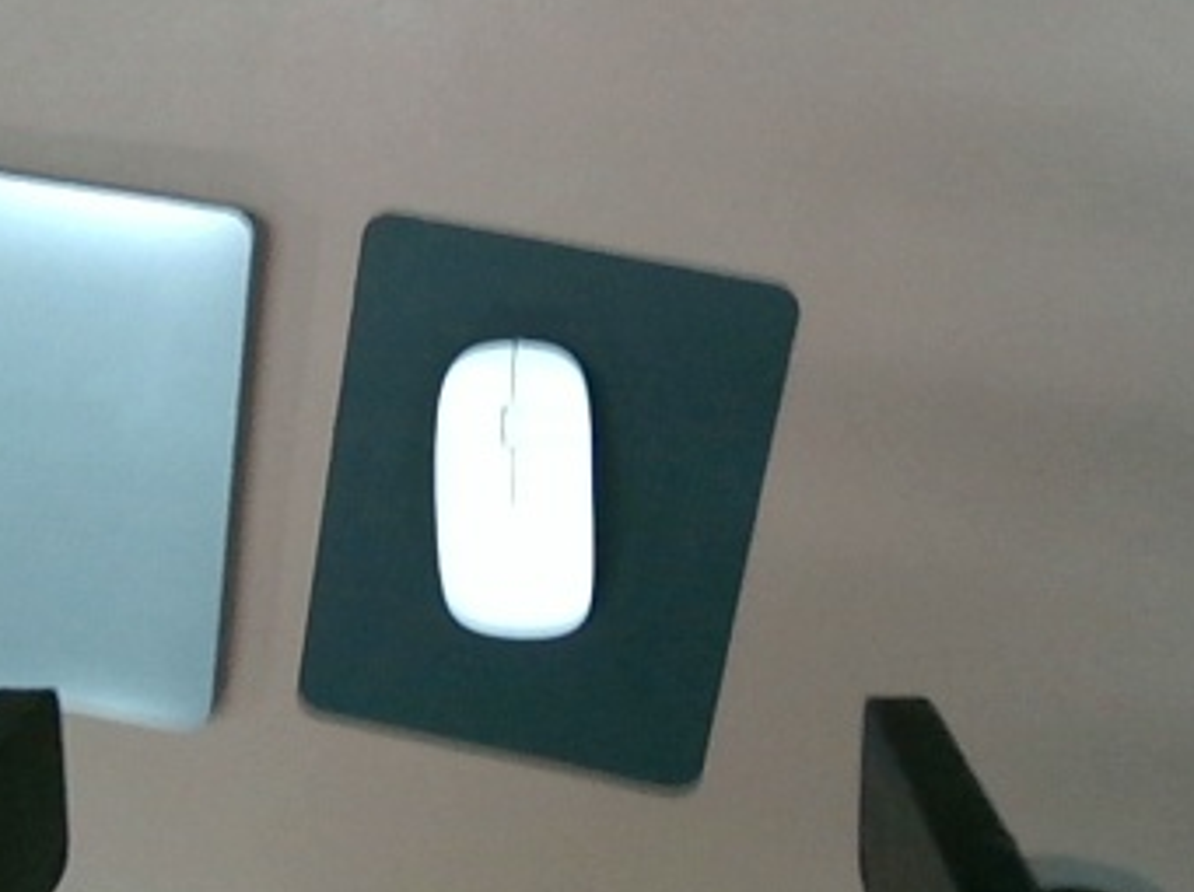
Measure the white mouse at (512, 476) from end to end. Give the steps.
True size ≈ 11.2 cm
Opposite edges: (509, 340), (517, 637)
Apparent size = √((517 − 509)² + (637 − 340)²) = 297 px
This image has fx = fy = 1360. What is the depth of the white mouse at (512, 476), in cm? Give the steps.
Depth = focal length × true size ÷ apparent size = 1360 × 11.2 ÷ 297 = 51.3 cm
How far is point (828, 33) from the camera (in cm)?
48.3
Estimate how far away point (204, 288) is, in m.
0.508
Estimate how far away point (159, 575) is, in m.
0.533
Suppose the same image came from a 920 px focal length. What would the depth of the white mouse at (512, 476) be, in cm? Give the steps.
Depth = focal length × true size ÷ apparent size = 920 × 11.2 ÷ 297 = 34.7 cm
